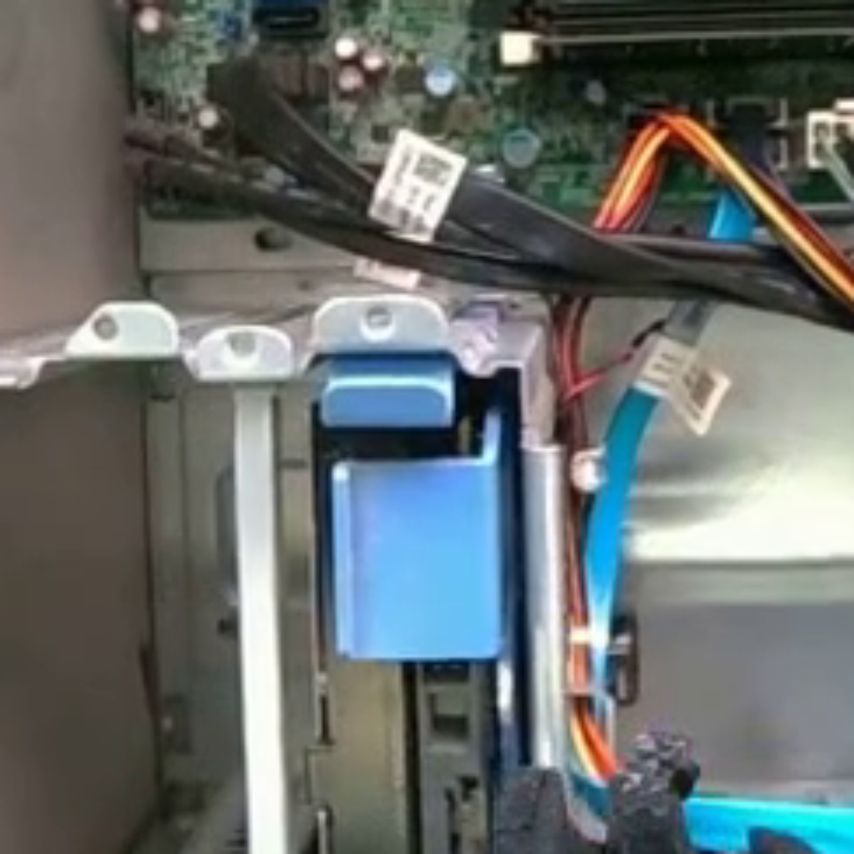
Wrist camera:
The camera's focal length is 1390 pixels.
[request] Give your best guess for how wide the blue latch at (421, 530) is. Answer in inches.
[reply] 0.9 in.
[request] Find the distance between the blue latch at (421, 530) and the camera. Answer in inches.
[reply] 7.1 in.
